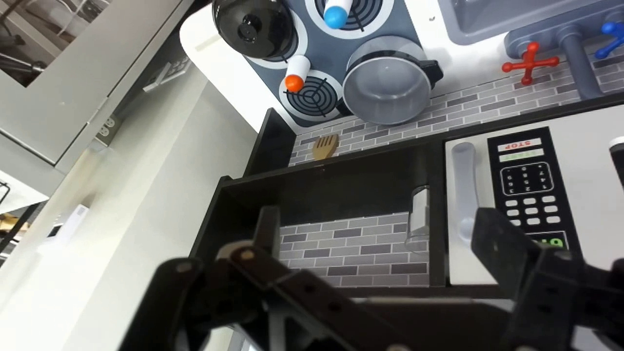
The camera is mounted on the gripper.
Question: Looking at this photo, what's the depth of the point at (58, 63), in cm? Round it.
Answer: Approximately 75 cm.

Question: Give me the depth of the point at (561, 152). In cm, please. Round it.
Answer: Approximately 29 cm.

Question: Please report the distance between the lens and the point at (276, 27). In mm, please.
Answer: Approximately 521 mm.

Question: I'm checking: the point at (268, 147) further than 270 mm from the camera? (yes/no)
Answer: Yes.

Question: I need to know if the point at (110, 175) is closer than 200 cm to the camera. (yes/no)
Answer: Yes.

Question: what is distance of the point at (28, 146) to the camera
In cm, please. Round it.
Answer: Approximately 68 cm.

